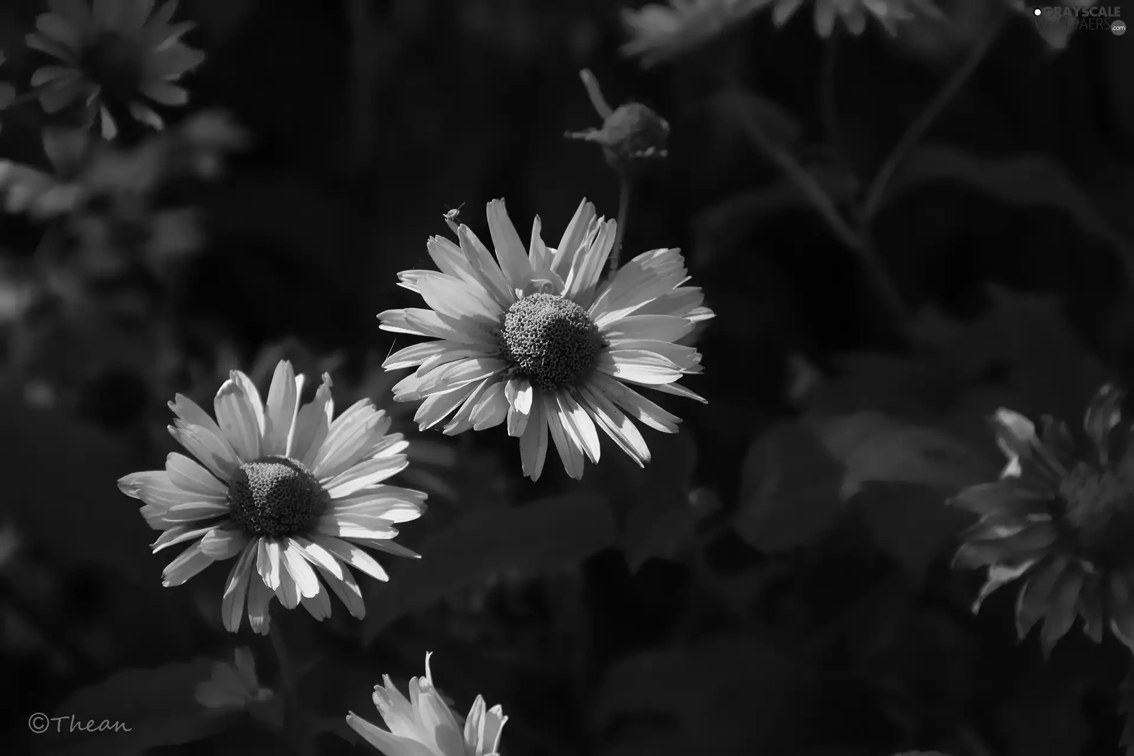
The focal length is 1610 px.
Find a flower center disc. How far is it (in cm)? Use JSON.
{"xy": [549, 341], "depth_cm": 31.9}
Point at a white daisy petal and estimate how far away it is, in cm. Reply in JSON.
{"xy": [282, 408], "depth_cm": 32.1}
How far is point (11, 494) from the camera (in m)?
0.41
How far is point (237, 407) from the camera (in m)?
0.32
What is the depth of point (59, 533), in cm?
40.5
